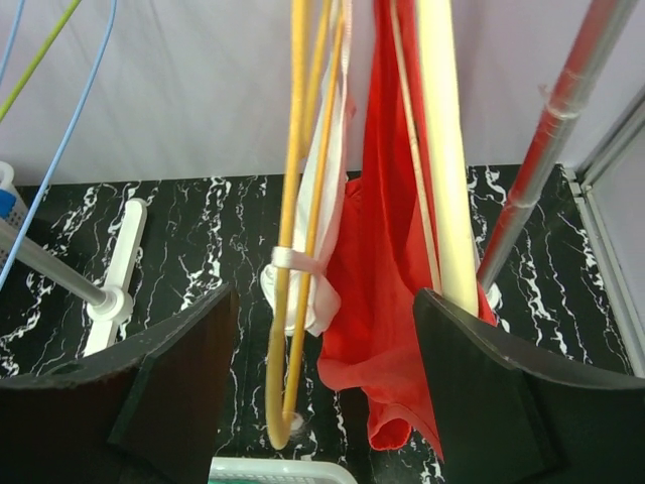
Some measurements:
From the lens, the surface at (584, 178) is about sixty-six centimetres away.
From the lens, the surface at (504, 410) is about seven centimetres away.
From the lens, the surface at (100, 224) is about sixty-eight centimetres away.
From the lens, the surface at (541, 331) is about fifty-four centimetres away.
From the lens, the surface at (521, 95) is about fifty-four centimetres away.
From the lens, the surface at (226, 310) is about fourteen centimetres away.
